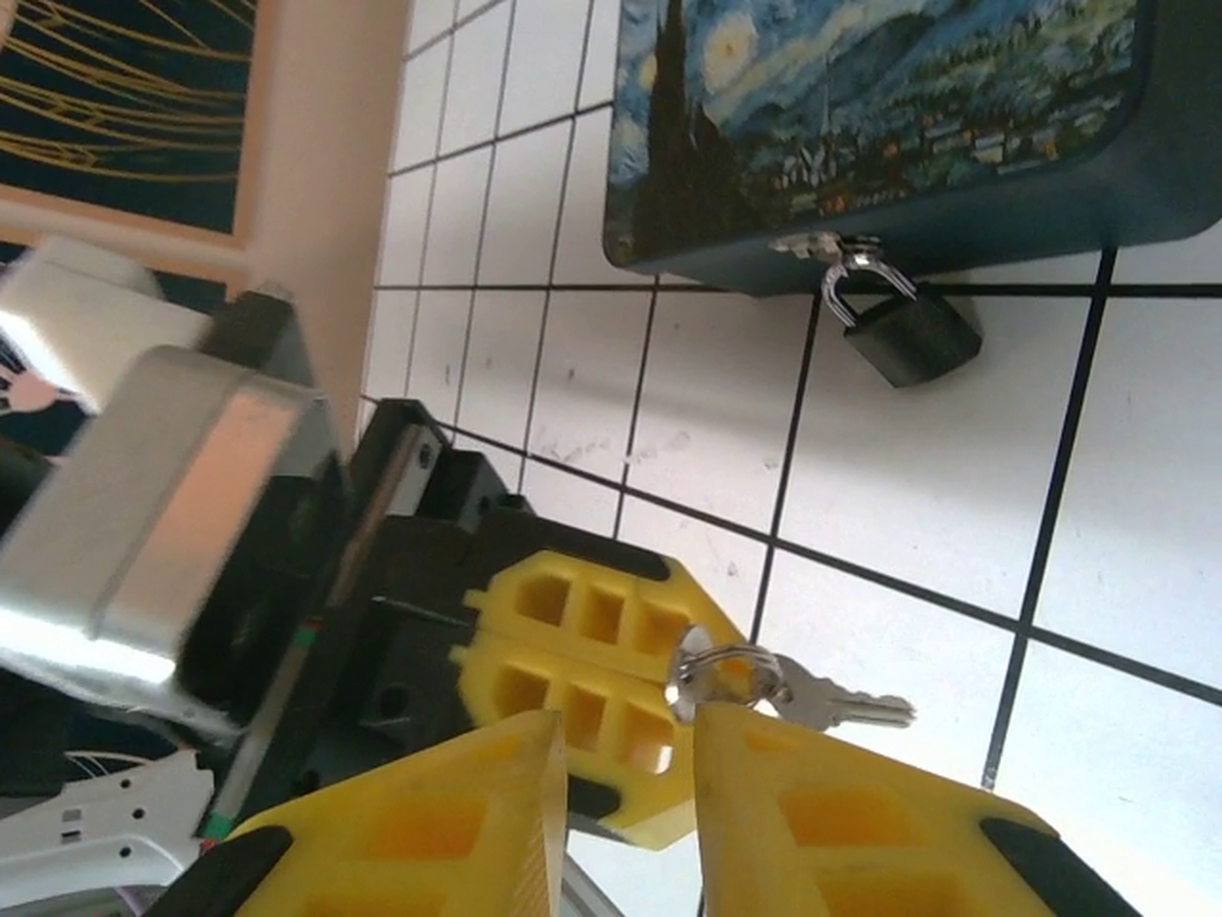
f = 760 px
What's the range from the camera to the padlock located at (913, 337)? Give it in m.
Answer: I'd estimate 0.232 m.
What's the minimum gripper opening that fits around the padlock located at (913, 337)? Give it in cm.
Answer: I'd estimate 2.7 cm.
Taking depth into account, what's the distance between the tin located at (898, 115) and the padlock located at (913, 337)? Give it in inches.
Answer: Roughly 2.8 in.
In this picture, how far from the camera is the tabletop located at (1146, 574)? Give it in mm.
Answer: Its depth is about 198 mm.
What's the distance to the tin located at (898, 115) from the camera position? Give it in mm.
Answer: It's about 182 mm away.
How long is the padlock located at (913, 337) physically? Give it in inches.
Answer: I'd put the padlock located at (913, 337) at 2.0 in.
